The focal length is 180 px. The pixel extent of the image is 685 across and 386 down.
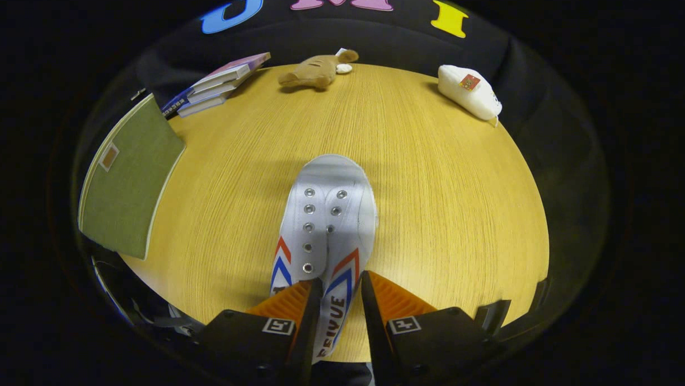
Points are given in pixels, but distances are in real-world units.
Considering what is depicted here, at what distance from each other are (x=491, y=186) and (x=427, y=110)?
21.7cm

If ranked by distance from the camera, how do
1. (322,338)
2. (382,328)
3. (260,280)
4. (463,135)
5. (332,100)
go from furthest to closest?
(332,100)
(463,135)
(260,280)
(322,338)
(382,328)

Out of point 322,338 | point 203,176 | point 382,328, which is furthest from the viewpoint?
point 203,176

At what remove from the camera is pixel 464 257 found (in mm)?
169

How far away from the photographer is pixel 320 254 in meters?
0.130

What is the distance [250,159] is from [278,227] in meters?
0.130

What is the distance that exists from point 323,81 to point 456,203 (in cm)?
36.9

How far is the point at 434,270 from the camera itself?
0.539 ft

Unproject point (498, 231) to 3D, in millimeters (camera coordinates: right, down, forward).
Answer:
(221, 59, 184)

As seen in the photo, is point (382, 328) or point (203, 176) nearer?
point (382, 328)

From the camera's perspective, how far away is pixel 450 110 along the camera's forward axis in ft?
1.090

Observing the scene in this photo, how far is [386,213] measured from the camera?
0.656ft

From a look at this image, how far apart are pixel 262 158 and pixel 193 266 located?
0.200 metres

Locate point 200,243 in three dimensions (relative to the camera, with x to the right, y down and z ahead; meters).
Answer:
(-0.186, 0.073, 0.177)

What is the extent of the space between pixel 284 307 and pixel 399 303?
0.069m

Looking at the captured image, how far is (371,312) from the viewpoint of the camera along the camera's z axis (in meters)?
0.083

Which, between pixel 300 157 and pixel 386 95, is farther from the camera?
pixel 386 95

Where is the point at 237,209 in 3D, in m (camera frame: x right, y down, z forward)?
(-0.132, 0.022, 0.202)

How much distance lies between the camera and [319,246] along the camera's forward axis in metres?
0.132

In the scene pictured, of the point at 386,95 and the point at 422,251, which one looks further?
the point at 386,95

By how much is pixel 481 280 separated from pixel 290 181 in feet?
0.927

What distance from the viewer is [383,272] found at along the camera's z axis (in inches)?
6.54

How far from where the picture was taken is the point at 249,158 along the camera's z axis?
0.244 m
